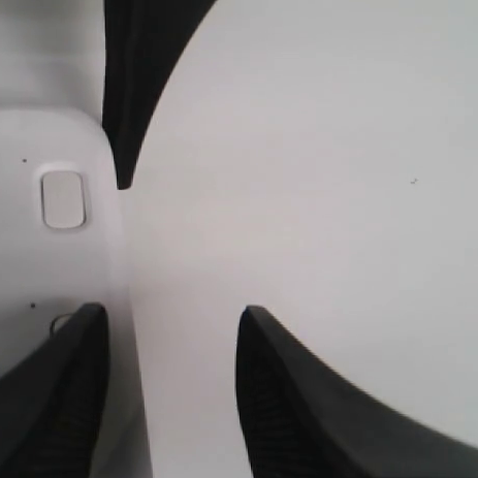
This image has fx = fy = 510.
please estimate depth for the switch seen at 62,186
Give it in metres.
0.145 metres
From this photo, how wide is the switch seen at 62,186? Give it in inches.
0.4 inches
